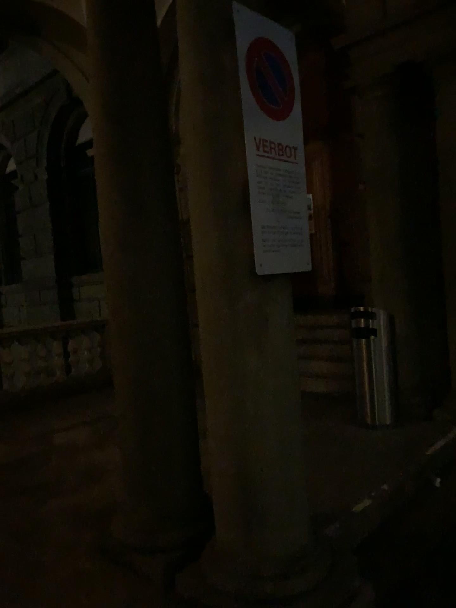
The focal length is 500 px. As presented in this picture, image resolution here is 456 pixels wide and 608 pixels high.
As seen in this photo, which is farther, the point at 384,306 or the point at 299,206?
the point at 384,306

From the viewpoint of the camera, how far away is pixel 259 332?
2.01m

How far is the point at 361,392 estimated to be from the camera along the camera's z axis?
14.3ft

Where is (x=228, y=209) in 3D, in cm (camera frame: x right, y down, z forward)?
(0, -35, 200)

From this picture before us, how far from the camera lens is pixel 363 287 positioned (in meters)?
4.76

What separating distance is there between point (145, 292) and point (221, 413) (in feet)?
2.48

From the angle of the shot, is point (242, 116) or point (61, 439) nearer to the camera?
point (242, 116)

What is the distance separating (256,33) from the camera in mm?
2008

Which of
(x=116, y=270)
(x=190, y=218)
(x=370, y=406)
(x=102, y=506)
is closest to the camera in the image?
(x=190, y=218)

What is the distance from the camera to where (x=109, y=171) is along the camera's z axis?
2467mm

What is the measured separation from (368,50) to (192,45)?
10.5ft

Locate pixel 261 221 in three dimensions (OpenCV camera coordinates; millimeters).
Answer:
(133, -296, 1949)

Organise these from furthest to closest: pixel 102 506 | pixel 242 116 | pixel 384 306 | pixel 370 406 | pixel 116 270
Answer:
pixel 384 306 → pixel 370 406 → pixel 102 506 → pixel 116 270 → pixel 242 116

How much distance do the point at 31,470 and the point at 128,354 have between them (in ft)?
6.57

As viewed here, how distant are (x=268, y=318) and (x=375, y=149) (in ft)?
10.7

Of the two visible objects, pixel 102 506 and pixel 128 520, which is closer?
pixel 128 520

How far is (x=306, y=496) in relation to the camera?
2188 mm

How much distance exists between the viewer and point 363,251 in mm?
4770

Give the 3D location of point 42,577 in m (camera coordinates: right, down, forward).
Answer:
(-0.88, 1.34, 2.41)

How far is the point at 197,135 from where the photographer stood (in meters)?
2.04

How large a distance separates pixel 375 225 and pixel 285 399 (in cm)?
311

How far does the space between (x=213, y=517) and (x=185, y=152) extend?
5.09 feet

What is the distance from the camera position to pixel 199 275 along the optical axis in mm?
2115
